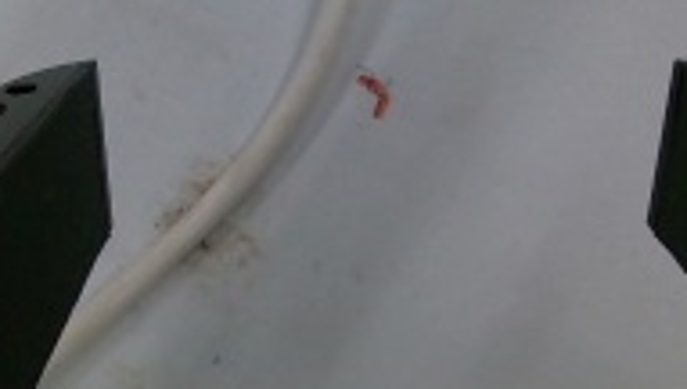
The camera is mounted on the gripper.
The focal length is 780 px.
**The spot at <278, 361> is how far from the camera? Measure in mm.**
199 millimetres

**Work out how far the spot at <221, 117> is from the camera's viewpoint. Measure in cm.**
19.3 centimetres

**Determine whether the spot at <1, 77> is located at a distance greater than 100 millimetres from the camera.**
yes

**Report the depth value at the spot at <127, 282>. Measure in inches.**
7.7 inches

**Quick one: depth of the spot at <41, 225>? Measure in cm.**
8.7 centimetres

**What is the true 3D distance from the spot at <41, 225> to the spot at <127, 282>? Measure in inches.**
4.3 inches

